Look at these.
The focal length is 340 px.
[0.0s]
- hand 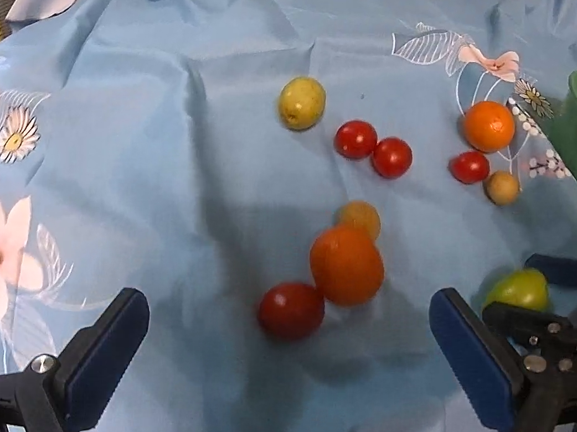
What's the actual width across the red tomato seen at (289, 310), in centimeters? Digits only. 3.2
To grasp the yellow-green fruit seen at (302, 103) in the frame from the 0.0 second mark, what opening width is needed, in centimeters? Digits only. 3.6
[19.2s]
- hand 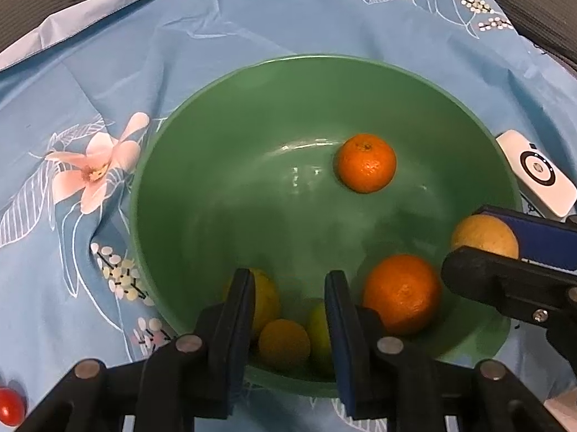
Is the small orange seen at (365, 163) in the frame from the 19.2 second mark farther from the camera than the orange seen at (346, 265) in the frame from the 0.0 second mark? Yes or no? Yes
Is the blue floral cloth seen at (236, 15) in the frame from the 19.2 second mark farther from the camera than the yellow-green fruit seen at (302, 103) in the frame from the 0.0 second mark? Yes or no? Yes
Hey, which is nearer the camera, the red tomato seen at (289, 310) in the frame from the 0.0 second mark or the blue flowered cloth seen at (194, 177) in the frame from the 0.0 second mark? red tomato
